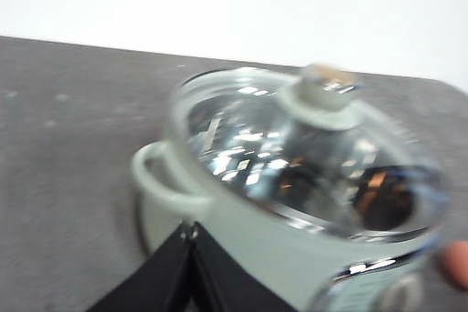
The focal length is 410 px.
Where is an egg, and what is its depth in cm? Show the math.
Position in the image: (459, 252)
Edges: (458, 241), (458, 284)
Size in the image = 284 - 241 = 43 px
Real size ≈ 4.6 cm
Depth = focal length × real size / size in the image = 410 × 4.6 / 43 = 43.9 cm
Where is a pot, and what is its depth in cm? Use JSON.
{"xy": [323, 197], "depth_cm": 43.3}
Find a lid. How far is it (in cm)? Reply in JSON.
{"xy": [370, 181], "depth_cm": 40.4}
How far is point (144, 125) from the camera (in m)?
0.565
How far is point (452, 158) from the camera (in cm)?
69.5
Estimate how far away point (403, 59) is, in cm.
95.1
